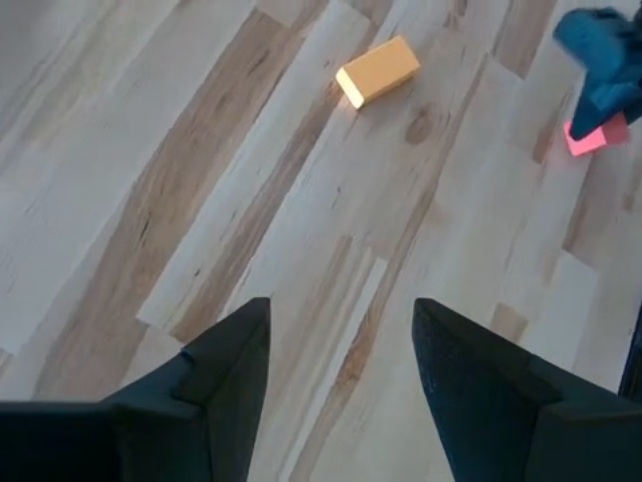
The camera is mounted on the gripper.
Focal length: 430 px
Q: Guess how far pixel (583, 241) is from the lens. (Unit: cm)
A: Roughly 36.8cm.
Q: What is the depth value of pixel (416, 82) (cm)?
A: Roughly 34.3cm.
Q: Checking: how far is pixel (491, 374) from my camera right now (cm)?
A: Approximately 7.1cm.
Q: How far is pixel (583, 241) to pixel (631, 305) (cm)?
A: I get 7.0cm.
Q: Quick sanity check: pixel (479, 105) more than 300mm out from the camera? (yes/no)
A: yes
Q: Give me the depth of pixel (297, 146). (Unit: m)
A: Its depth is about 0.304m.
